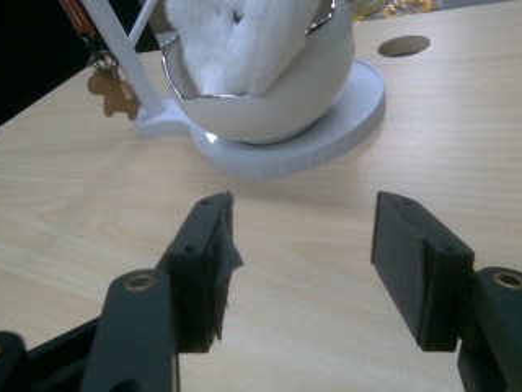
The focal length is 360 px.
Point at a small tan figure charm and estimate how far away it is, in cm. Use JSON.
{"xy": [105, 84], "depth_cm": 34.1}
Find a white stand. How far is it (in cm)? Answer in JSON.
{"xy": [252, 160], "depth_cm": 25.9}
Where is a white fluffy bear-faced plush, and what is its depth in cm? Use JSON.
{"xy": [242, 36], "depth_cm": 19.1}
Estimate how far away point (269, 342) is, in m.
0.17
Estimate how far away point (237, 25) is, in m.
0.20
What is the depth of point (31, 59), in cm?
93.5
